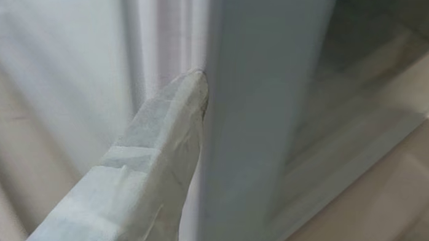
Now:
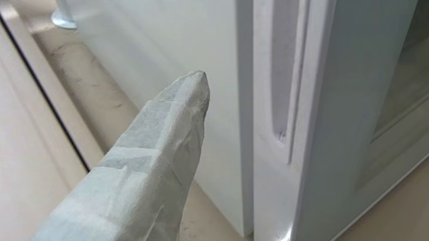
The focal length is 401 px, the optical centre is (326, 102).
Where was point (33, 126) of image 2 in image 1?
out of view
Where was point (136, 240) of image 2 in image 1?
on the gripper
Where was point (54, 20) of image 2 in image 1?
out of view
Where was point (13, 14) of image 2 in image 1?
out of view
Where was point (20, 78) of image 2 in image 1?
out of view
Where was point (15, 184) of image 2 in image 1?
out of view
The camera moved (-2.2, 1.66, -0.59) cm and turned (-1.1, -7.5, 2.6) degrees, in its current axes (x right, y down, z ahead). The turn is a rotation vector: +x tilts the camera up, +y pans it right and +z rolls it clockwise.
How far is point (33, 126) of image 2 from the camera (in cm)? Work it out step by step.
Match in image 1: out of view, so can't triangulate
Depth by eye ≈ 40.8 cm
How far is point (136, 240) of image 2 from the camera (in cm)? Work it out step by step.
Match in image 1: it moves with the camera, so can't triangulate
Depth by eye ≈ 9.3 cm
